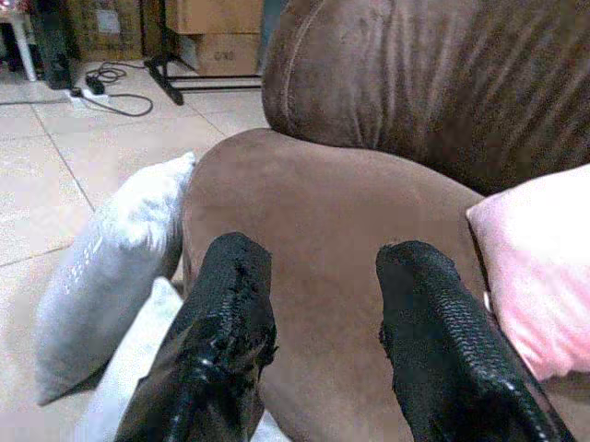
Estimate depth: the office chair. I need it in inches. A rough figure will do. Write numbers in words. No office chair in this image
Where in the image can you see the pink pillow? (539, 268)
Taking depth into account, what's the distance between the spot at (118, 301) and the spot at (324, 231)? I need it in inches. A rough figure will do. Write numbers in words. Twelve inches
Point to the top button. Not visible
